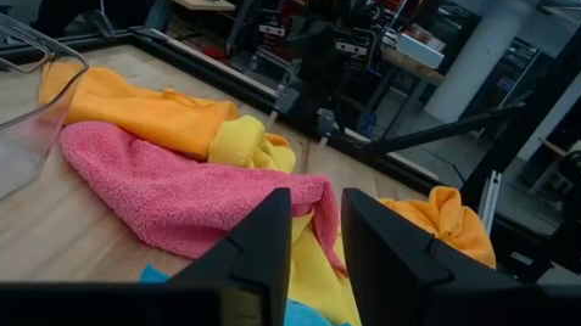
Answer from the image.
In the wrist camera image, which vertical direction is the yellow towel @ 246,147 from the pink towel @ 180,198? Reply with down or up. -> up
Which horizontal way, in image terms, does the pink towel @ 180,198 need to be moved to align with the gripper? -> right
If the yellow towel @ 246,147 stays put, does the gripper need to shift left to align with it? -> yes
